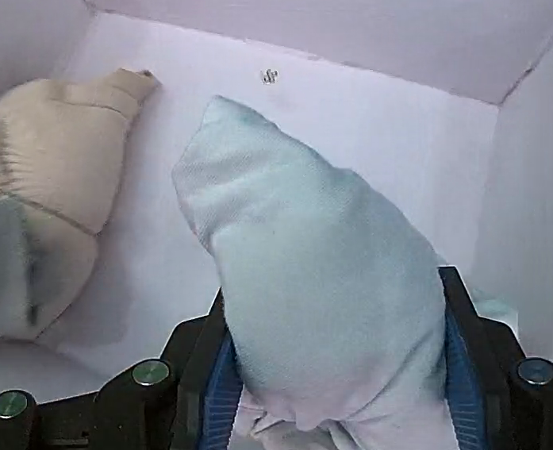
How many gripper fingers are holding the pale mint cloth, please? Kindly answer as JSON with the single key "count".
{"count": 2}
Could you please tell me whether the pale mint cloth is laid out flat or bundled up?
The pale mint cloth is bundled up.
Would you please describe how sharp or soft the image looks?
The image looks somewhat soft, with little fine detail.
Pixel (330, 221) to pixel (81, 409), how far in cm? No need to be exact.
Roughly 6 cm.
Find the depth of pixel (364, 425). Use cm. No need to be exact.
Roughly 10 cm.
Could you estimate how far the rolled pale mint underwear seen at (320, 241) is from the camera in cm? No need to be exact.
The camera is 9 cm from the rolled pale mint underwear seen at (320, 241).
